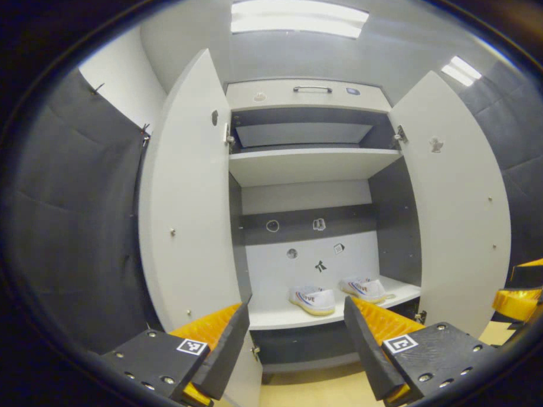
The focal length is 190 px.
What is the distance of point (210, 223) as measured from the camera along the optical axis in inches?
12.32

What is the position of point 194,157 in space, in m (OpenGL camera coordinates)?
(-0.117, 0.079, -0.260)

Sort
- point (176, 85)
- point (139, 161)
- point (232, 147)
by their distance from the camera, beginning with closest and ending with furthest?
point (176, 85) → point (232, 147) → point (139, 161)

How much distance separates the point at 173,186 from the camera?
0.197 m

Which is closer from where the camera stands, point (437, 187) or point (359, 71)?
point (437, 187)

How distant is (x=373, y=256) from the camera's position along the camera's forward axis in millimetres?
670

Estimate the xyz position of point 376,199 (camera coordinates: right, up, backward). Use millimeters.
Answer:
(418, 23, -668)

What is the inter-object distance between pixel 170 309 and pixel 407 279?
2.094ft

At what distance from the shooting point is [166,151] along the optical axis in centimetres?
17.7

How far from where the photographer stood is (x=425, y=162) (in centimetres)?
36.0

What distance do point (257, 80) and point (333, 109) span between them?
29.9 centimetres

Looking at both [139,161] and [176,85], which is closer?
[176,85]

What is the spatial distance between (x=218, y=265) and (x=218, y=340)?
24.6 cm

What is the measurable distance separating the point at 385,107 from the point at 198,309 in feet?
2.555

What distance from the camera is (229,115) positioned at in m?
0.488

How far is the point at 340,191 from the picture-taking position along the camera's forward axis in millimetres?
735

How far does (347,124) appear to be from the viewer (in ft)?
1.987

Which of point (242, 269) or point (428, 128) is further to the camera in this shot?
point (242, 269)

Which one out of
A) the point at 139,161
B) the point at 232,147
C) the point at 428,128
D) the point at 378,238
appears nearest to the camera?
the point at 428,128

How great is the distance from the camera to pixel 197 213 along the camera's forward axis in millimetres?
264

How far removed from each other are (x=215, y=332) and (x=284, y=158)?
0.491 metres

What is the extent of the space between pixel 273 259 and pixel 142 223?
610 millimetres

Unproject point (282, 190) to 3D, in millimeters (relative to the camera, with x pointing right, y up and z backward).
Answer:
(43, 60, -746)
